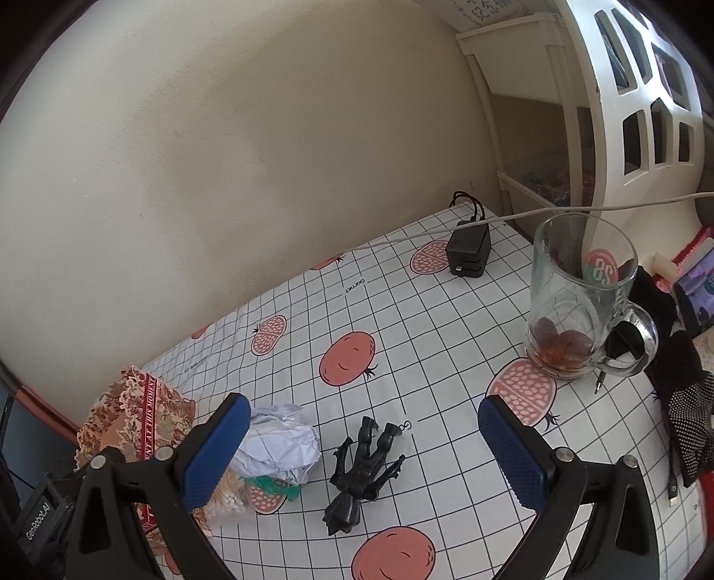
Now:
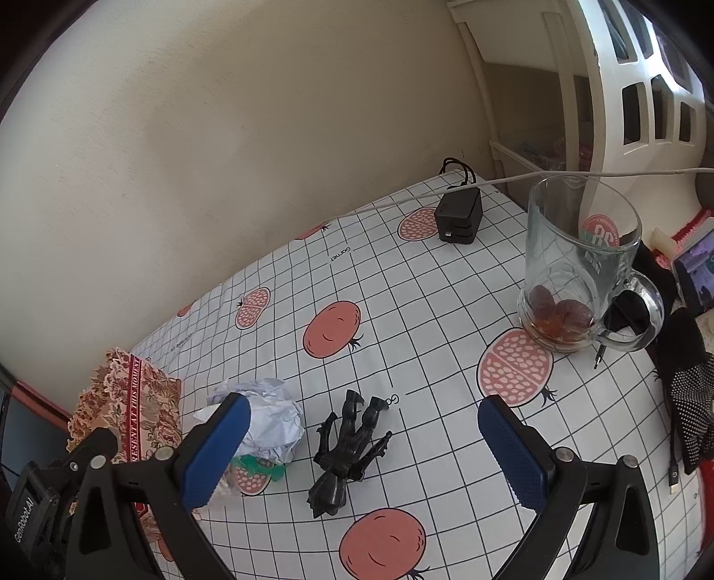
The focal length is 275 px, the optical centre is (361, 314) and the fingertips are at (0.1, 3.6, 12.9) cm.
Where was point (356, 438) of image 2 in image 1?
[371, 461]
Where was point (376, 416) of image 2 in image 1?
[390, 441]
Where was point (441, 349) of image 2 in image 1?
[451, 379]
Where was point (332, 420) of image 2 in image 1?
[348, 445]
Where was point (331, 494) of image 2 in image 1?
[346, 512]
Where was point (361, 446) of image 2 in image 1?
[375, 469]
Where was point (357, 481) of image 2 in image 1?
[371, 501]
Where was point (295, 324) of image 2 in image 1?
[311, 352]
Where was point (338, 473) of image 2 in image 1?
[354, 493]
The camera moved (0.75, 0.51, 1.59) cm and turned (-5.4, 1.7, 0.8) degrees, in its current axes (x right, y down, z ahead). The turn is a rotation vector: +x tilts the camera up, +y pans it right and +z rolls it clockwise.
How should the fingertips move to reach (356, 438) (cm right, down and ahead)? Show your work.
Match in image 1: (371, 461)
Lens distortion: too large to triangulate
Depth ≈ 19.5 cm
Right of the camera ≈ -0.4 cm
Down from the camera ≈ 9.5 cm
Offset = (right, down, depth) - fingertips = (-0.4, 9.5, 19.5) - (0.1, 3.6, 12.9) = (-0.5, 5.9, 6.6) cm
If I closed now, would that point be between the fingertips? no
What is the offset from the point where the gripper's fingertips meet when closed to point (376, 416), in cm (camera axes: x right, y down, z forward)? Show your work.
Match in image 1: (390, 441)
Lens distortion: small
Without the rotation = (390, 441) rotated by (5.4, -1.7, -0.8) degrees = (382, 410)
Parallax in x = 382 - 376 = 6 px, too small to triangulate
Depth ≈ 20.0 cm
Right of the camera ≈ 1.1 cm
Down from the camera ≈ 7.8 cm
Offset = (right, down, depth) - fingertips = (1.1, 7.8, 20.0) - (0.1, 3.6, 12.9) = (1.0, 4.2, 7.1) cm
If I closed now, would that point be between the fingertips? no
